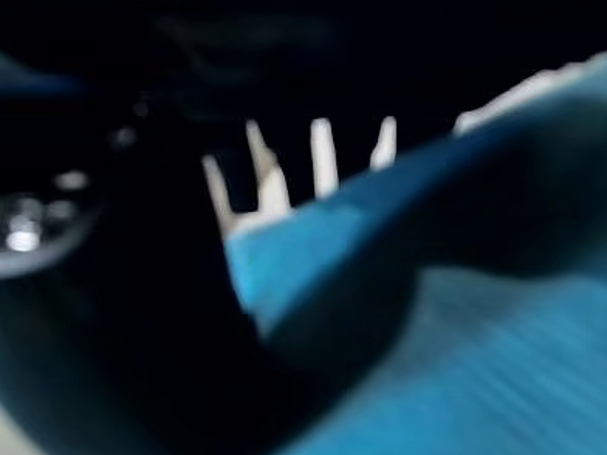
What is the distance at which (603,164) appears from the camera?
0.311 feet

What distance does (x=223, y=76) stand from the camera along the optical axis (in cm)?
6.7

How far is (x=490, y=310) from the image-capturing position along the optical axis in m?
0.091

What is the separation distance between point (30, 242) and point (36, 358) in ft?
0.056

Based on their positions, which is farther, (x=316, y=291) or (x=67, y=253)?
(x=316, y=291)

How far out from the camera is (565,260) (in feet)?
0.292

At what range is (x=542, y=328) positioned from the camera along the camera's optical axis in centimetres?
8.5

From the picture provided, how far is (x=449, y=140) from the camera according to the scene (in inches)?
4.26

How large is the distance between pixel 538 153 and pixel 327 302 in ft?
0.197

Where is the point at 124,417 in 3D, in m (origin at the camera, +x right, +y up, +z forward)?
(-0.029, -0.031, 0.081)

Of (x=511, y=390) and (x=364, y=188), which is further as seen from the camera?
(x=364, y=188)

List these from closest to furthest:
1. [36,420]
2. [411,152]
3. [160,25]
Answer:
[160,25] < [36,420] < [411,152]

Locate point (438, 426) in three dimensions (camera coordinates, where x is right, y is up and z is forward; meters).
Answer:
(0.025, -0.036, 0.085)

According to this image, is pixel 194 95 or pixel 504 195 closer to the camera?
pixel 194 95

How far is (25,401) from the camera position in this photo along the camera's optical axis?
0.251 feet

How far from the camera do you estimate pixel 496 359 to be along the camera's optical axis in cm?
8.6

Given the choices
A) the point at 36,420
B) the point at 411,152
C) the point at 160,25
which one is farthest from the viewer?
the point at 411,152

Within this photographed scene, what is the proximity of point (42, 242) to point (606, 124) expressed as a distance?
0.111 meters

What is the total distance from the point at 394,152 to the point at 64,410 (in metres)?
0.086

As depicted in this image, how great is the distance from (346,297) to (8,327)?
0.215 ft

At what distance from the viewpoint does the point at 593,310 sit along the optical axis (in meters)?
0.082

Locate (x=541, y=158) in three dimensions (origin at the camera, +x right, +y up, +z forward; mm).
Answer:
(54, 16, 102)

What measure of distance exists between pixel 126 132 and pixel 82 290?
0.023 metres
